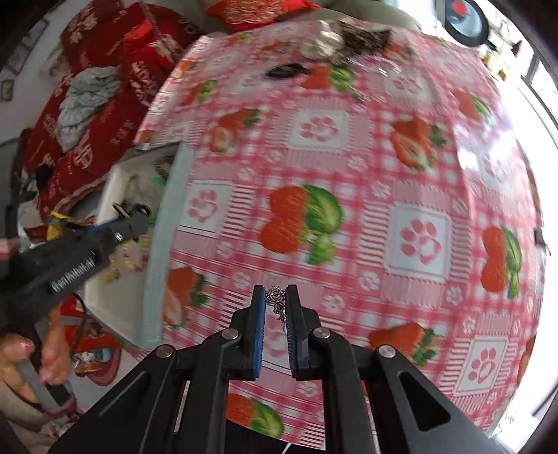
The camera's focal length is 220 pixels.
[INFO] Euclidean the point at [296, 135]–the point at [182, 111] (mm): 260
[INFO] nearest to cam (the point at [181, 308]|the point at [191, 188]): point at [181, 308]
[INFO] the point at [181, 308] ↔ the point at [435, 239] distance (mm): 298
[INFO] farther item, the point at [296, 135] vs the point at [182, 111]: point at [182, 111]
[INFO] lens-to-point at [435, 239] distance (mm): 170
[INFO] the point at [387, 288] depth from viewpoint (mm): 177
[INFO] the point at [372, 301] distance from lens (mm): 179
